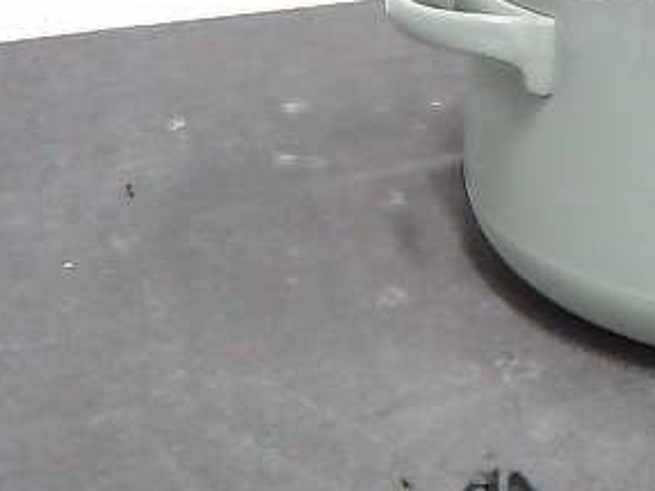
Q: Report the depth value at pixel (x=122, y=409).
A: Its depth is about 37 centimetres.
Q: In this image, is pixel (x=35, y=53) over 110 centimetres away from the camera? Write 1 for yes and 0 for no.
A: 0
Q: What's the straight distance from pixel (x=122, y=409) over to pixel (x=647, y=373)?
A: ~18 centimetres
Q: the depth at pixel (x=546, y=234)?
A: It's about 35 centimetres away.
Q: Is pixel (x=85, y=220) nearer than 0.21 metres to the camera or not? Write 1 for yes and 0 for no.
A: 0
